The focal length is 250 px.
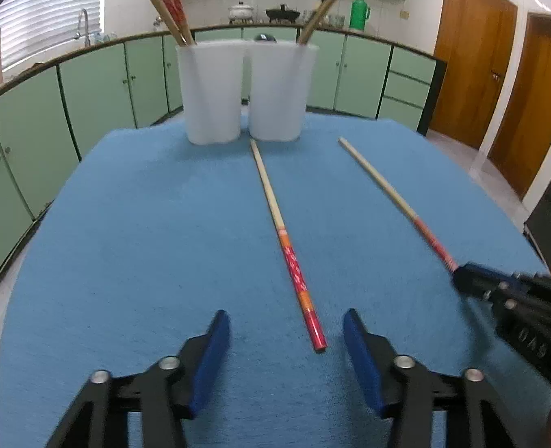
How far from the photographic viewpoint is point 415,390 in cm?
5.3

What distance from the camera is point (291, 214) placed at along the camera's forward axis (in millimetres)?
193

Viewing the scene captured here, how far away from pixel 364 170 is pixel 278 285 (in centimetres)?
17.4

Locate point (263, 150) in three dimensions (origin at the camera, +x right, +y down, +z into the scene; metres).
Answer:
(-0.014, -0.083, 0.271)

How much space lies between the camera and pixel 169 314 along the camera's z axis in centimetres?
12.6

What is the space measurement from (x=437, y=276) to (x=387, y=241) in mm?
49

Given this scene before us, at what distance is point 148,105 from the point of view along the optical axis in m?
1.496

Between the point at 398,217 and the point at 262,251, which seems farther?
the point at 398,217

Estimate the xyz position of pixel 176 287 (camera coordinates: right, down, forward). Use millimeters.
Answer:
(-61, 37, 140)

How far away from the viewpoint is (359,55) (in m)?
1.518

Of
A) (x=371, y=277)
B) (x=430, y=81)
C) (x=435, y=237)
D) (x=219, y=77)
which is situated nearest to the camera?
(x=371, y=277)

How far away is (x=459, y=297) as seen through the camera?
0.140 m

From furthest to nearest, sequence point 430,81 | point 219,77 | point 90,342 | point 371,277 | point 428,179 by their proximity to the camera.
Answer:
1. point 430,81
2. point 428,179
3. point 219,77
4. point 371,277
5. point 90,342

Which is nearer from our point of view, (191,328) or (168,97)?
(191,328)

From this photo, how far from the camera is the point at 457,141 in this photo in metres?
2.064

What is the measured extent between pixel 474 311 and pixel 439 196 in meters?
0.148

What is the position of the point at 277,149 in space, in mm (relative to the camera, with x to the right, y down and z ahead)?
(2, -85, 275)

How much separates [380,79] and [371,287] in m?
2.021

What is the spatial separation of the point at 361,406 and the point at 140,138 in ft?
1.261

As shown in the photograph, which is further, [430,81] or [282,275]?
[430,81]

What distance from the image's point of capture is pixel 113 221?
0.180 meters

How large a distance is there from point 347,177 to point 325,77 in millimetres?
1894

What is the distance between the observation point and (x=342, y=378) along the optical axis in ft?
0.342
